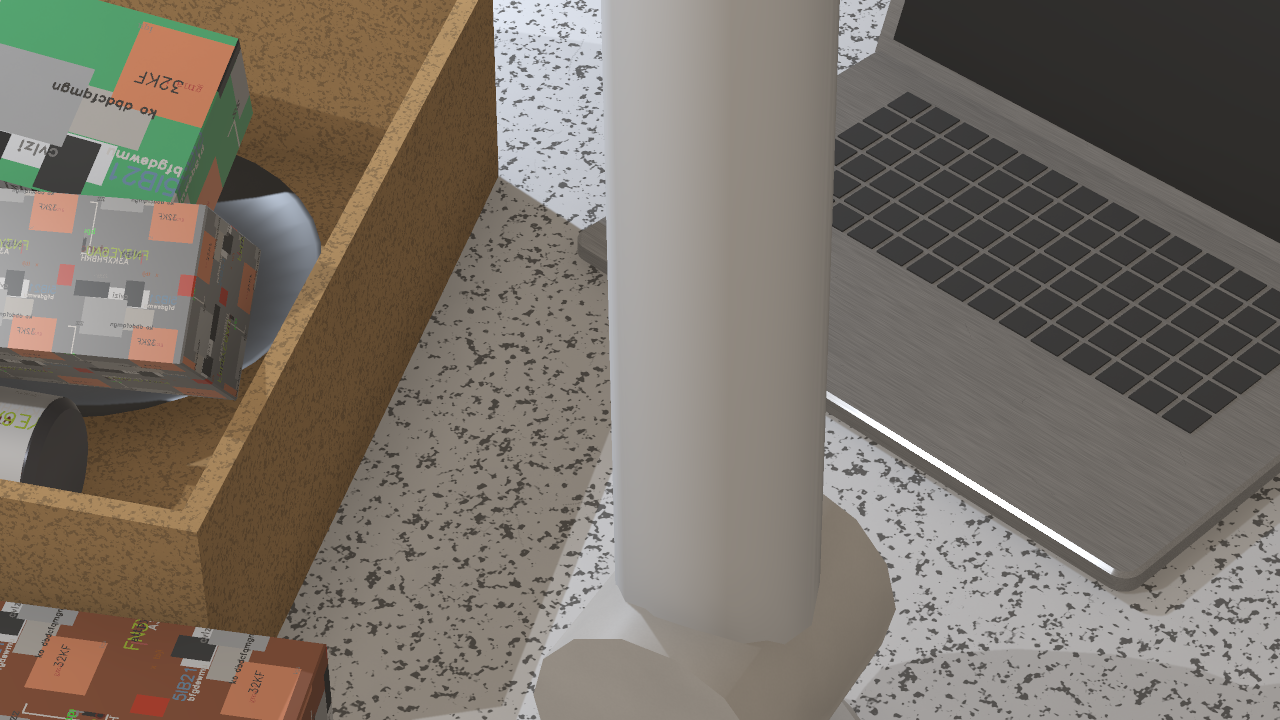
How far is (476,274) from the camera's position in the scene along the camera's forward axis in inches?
58.16

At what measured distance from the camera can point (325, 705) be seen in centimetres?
119.8

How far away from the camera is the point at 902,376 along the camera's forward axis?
140.2 cm

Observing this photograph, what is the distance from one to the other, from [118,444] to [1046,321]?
1.418ft

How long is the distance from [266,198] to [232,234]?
227mm

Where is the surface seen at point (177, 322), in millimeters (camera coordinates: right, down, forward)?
(-185, -15, 1226)

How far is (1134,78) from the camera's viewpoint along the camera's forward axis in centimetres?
150.2

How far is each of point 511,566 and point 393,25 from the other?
305 millimetres

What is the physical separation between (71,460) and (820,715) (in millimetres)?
380

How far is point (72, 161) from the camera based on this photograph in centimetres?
129.4

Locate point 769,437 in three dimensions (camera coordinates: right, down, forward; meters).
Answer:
(0.044, 0.026, 1.039)

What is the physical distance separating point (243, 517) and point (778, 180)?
34.1 cm

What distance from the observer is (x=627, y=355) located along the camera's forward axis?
103.3cm

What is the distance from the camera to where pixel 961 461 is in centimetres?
135.8

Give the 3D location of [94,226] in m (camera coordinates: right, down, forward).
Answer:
(-0.222, -0.054, 1.242)

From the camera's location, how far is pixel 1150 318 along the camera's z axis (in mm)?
1433

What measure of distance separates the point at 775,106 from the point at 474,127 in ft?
1.77

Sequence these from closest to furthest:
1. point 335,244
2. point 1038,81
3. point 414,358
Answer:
1. point 335,244
2. point 414,358
3. point 1038,81

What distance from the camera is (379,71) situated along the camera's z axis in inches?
59.15

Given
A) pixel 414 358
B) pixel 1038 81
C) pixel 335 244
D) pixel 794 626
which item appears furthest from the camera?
pixel 1038 81

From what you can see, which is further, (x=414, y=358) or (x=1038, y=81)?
(x=1038, y=81)

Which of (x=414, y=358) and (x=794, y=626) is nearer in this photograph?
(x=794, y=626)

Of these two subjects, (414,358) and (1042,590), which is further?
(414,358)
